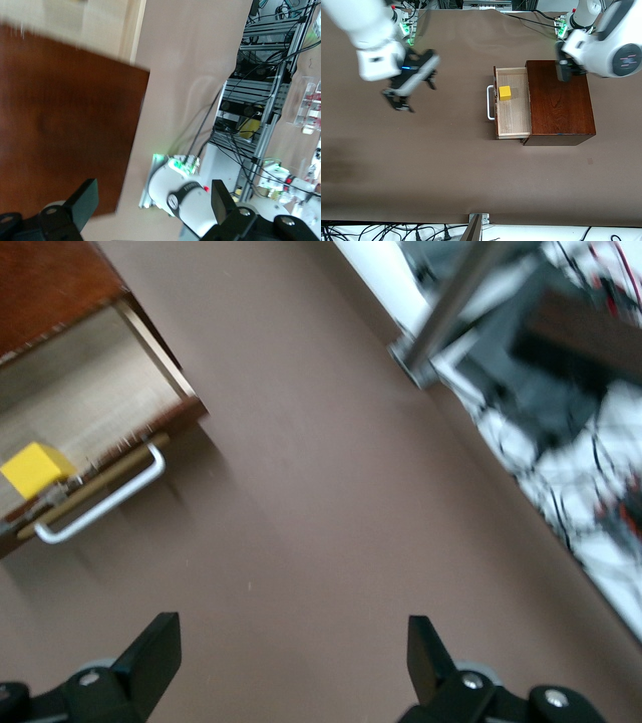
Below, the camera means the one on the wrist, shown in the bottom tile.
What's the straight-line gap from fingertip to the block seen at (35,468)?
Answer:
approx 423 millimetres
